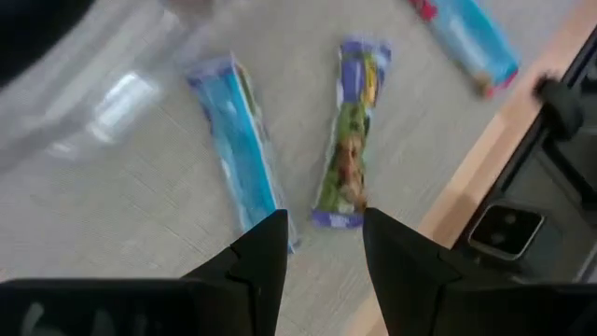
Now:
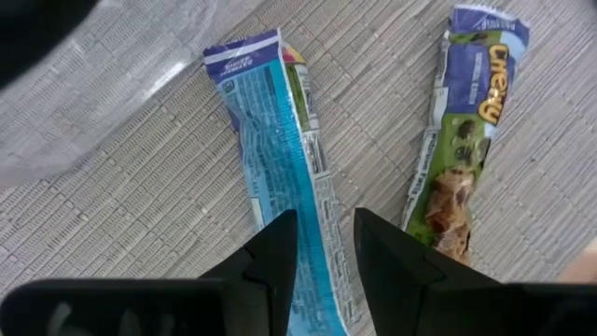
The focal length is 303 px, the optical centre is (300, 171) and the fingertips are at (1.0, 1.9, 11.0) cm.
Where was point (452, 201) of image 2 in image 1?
[349, 155]
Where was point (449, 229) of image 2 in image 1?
[349, 173]
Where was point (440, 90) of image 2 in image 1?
[339, 88]
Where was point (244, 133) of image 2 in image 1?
[214, 119]
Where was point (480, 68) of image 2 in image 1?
[360, 74]
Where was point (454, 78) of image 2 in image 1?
[346, 81]
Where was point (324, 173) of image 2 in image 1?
[267, 142]
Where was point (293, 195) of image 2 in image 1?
[248, 156]
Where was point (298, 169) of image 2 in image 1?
[251, 140]
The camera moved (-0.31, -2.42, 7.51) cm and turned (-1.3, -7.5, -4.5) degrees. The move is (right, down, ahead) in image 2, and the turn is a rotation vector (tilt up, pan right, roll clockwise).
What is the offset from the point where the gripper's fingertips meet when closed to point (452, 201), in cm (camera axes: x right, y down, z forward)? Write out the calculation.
Match in image 1: (349, 155)
Lens distortion: small
With the camera's turn undone = (349, 155) rotated by (1.3, 7.5, 4.5) degrees = (392, 153)
Shift in x = 392 - 452 = -60 px
Pixels from centre = 392 - 300 = 92 px
Depth = (focal length * move right - pixels from centre * move ahead) / shift = (303 * (-0.31) - 92 * 7.51) / (-60) = (-93.93 - 690.92) / (-60) = -784.85 / (-60) = 13.1 cm
Right of the camera = (x - centre x) * depth / focal length = (452 - 300) * 13.1 / 303 = 6.6 cm
Down from the camera = (y - centre y) * depth / focal length = (201 - 171) * 13.1 / 303 = 1.3 cm
Offset = (right, down, depth) - fingertips = (6.6, 1.3, 13.1) - (1.0, 1.9, 11.0) = (5.6, -0.6, 2.1) cm
Between the fingers? no
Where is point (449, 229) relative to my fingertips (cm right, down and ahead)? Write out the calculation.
Match in image 1: (349, 173)
Lens distortion: small
With the camera's turn undone = (349, 173) rotated by (1.3, 7.5, 4.5) degrees = (391, 172)
Shift in x = 391 - 449 = -58 px
Pixels from centre = 391 - 300 = 91 px
Depth = (focal length * move right - pixels from centre * move ahead) / shift = (303 * (-0.31) - 91 * 7.51) / (-58) = (-93.93 - 683.41) / (-58) = -777.34 / (-58) = 13.4 cm
Right of the camera = (x - centre x) * depth / focal length = (449 - 300) * 13.4 / 303 = 6.6 cm
Down from the camera = (y - centre y) * depth / focal length = (229 - 171) * 13.4 / 303 = 2.6 cm
Offset = (right, down, depth) - fingertips = (6.6, 2.6, 13.4) - (1.0, 1.9, 11.0) = (5.6, 0.7, 2.4) cm
Between the fingers? no
